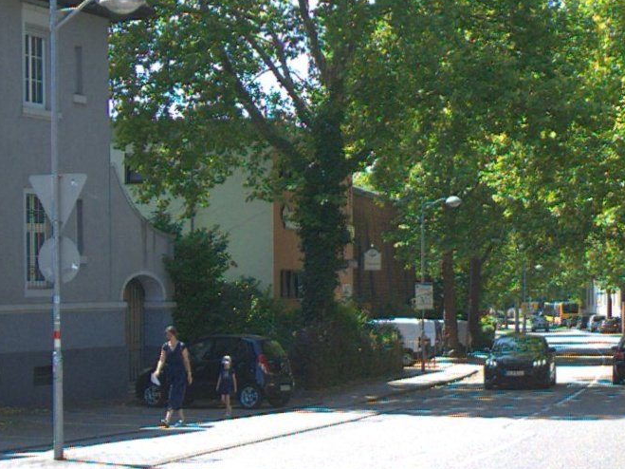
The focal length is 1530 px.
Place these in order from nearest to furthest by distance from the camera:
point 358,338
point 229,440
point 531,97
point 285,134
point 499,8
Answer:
point 229,440
point 531,97
point 499,8
point 358,338
point 285,134

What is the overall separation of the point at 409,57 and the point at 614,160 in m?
7.80

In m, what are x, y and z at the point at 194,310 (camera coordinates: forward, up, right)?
(37.91, -1.81, -2.90)

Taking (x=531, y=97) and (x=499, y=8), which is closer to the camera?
(x=531, y=97)

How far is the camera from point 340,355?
39.0 metres

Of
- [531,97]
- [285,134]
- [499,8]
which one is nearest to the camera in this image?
[531,97]

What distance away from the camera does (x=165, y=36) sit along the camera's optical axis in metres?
42.2

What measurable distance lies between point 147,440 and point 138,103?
19641mm

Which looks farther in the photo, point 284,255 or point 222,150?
point 284,255

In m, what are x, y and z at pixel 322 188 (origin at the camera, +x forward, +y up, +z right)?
(40.15, 1.14, 0.26)

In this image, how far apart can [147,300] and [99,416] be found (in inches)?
292

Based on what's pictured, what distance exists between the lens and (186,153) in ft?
130

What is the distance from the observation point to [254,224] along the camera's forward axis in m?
46.6

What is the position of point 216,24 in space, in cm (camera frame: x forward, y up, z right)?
(3771, 485, -233)

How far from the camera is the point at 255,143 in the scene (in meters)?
46.7

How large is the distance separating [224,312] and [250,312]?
6.03 m

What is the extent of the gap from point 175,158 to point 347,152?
8156mm

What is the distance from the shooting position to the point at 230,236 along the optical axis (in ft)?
153

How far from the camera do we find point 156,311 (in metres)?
37.6

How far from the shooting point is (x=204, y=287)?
38086 millimetres

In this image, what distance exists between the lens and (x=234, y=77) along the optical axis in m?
40.6

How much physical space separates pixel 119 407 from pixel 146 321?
4725mm
